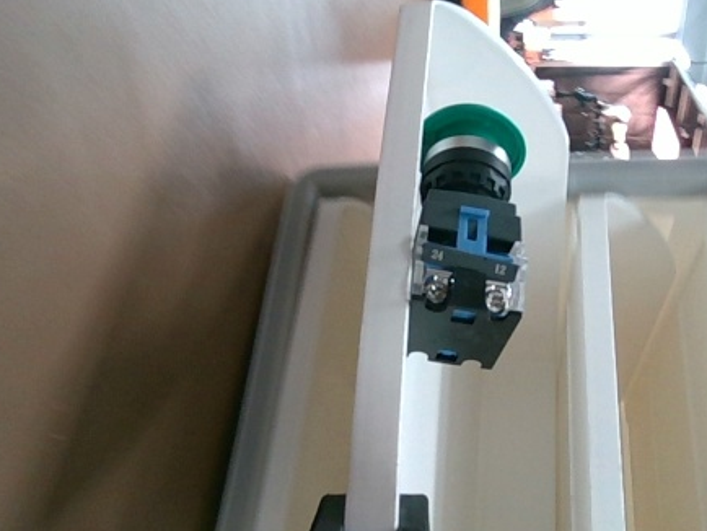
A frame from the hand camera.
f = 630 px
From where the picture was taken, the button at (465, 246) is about 166 mm away.
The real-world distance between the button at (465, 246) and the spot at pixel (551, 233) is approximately 128 mm.
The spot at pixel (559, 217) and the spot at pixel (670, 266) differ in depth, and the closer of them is the spot at pixel (559, 217).
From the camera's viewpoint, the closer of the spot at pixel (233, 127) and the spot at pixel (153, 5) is the spot at pixel (153, 5).
